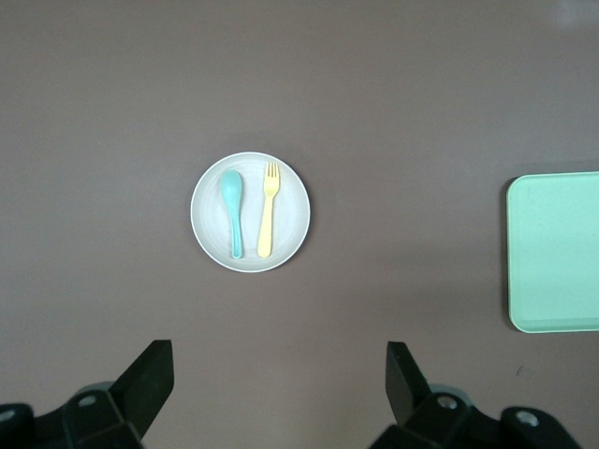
the fork at [268, 211] further than 36 in from cam
Answer in JSON.
Answer: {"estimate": false}
Give me the range from the camera to the plate at [292, 213]. (Unit: inches) Round it. Answer in JSON.
Answer: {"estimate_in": 24}
Where along the depth axis is the spoon at [234, 211], counting from the camera, in inches? Round it. Answer in JSON.
Answer: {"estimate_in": 24}
Along the viewing direction, how far away is the spot at [248, 407], in inches? Round it. Answer in JSON.
Answer: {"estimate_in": 24}
